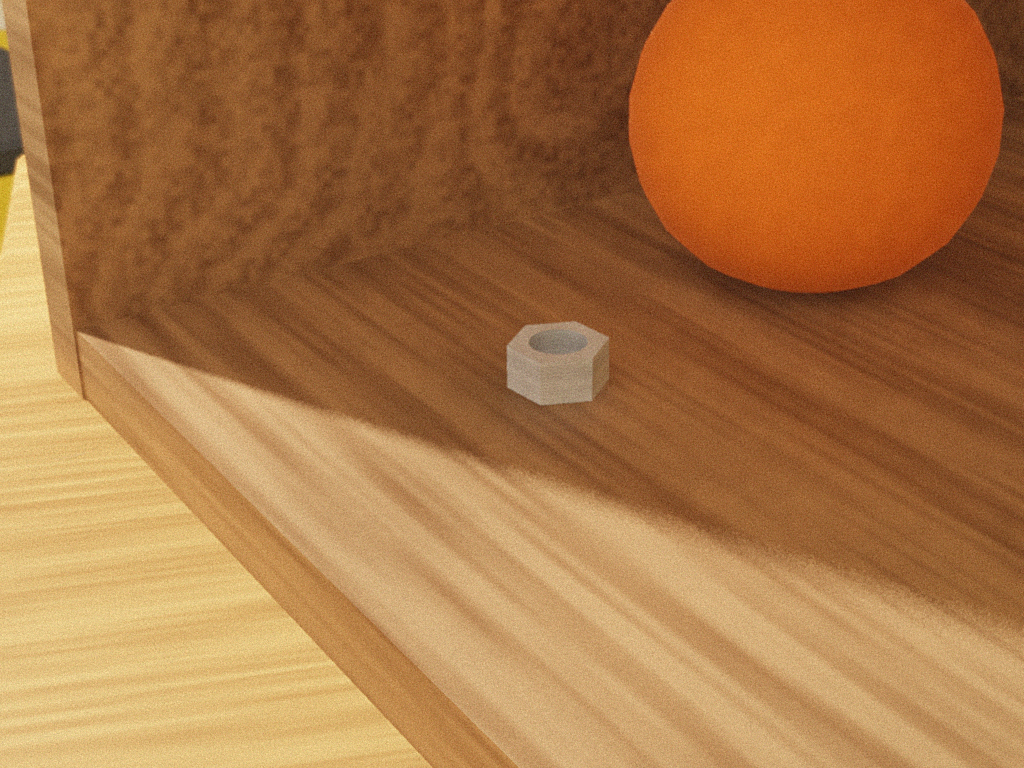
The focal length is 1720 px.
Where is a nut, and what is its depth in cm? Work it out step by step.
Location: (558, 363)
Opposite edges: (507, 367), (608, 359)
Apparent span = √((608 − 507)² + (367 − 359)²) = 101 px
Real span ≈ 1.8 cm
Depth = focal length × real span / apparent span = 1720 × 1.8 / 101 = 30.7 cm
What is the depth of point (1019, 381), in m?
0.31
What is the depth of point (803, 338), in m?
0.33
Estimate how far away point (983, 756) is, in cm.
21.4
